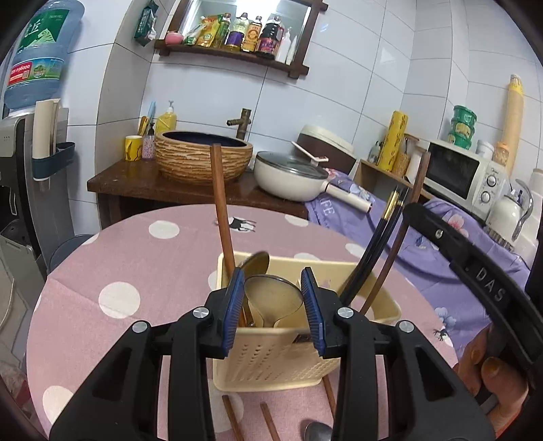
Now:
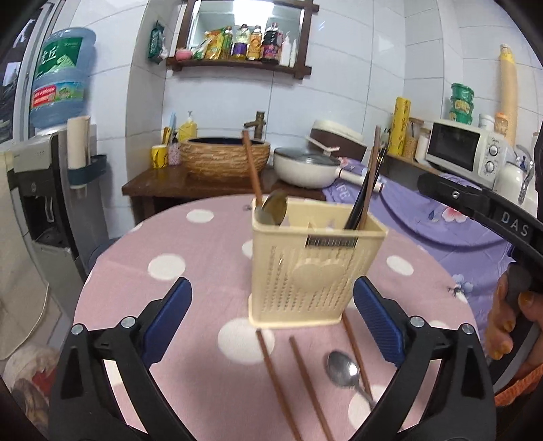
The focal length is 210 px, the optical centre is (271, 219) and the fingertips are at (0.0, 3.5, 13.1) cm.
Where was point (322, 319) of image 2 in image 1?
[299, 383]
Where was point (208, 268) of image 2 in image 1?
[166, 306]
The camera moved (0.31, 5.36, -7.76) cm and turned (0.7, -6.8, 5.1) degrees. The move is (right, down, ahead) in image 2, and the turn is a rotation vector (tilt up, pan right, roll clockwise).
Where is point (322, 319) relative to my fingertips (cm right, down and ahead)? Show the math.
Same point in image 1: (299, 383)
Lens distortion: too large to triangulate
Estimated depth ≈ 26.0 cm
Right of the camera ≈ 7.0 cm
Down from the camera ≈ 13.9 cm
From the fingertips = (right, down, depth) - fingertips = (7.0, 13.9, 26.0) - (0.0, 3.5, 13.1) = (7.0, 10.4, 12.9) cm
Between the fingers? no
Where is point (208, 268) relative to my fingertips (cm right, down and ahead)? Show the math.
Same point in image 1: (166, 306)
Lens distortion: too large to triangulate
Estimated depth ≈ 34.4 cm
Right of the camera ≈ -11.0 cm
Down from the camera ≈ 8.6 cm
From the fingertips = (right, down, depth) - fingertips = (-11.0, 8.6, 34.4) - (0.0, 3.5, 13.1) = (-11.0, 5.1, 21.3) cm
Between the fingers? no
